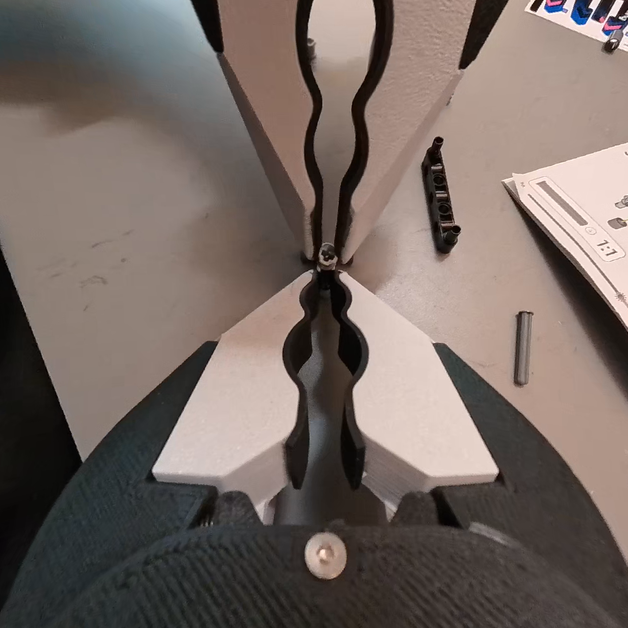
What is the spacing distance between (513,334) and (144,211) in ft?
0.595

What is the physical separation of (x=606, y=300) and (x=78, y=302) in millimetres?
225

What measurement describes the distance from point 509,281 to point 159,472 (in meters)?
0.157

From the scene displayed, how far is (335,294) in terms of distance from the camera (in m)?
0.125

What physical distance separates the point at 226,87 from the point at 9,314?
157 millimetres

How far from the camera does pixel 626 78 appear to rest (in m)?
0.195

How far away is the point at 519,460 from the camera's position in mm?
65

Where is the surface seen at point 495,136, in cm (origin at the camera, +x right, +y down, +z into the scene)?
(9.7, -9.5, 18.5)

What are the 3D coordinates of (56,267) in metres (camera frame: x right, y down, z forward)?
(-0.118, -0.021, 0.168)

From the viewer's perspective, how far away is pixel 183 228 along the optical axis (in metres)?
0.173

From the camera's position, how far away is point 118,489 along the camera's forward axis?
0.063 m

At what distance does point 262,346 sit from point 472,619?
0.066 m

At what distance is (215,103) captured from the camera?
0.195 meters

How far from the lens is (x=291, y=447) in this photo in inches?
2.81

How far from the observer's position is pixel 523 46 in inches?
8.02

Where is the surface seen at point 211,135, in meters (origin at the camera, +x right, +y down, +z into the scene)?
(-0.054, -0.095, 0.189)

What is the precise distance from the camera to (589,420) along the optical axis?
0.142 meters
